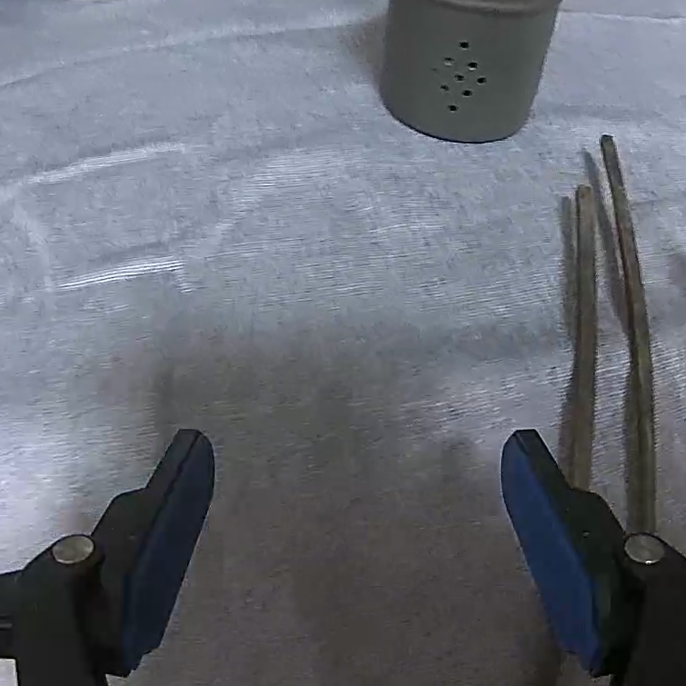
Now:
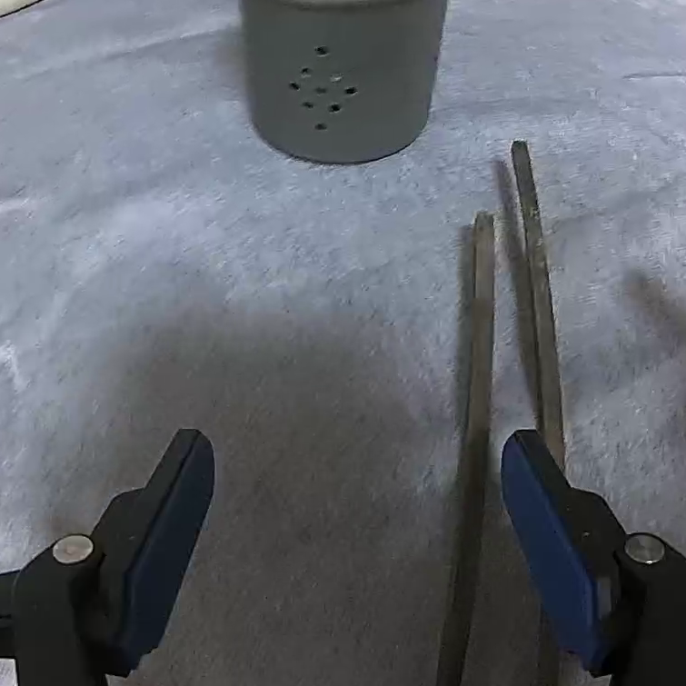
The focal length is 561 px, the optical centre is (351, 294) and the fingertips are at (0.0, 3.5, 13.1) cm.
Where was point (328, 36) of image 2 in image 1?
[471, 34]
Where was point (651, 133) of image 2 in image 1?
out of view
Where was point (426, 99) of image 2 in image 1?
[531, 97]
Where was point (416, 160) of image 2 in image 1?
[521, 145]
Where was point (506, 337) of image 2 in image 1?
[601, 281]
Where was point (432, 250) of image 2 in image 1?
[540, 212]
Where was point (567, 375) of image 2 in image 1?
[651, 311]
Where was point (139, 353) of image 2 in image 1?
[301, 271]
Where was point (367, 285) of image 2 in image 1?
[491, 233]
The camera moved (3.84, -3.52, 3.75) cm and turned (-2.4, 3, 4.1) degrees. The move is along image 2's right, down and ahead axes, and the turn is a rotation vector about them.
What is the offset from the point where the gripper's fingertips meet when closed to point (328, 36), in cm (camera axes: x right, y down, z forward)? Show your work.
Same point in image 1: (471, 34)
Lens distortion: too large to triangulate
Depth by eye ~ 17.7 cm
Right of the camera ~ -0.8 cm
Down from the camera ~ -8.8 cm
From the fingertips = (right, down, depth) - fingertips = (-0.8, -8.8, 17.7) - (0.0, 3.5, 13.1) = (-0.8, -12.3, 4.6) cm
Between the fingers? no
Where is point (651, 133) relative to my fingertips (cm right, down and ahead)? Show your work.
Same point in image 1: out of view, so can't triangulate
Depth by eye ~ 25.2 cm
Right of the camera ~ 15.6 cm
Down from the camera ~ -8.4 cm
From the fingertips = (right, down, depth) - fingertips = (15.6, -8.4, 25.2) - (0.0, 3.5, 13.1) = (15.6, -11.9, 12.1) cm
Between the fingers? no
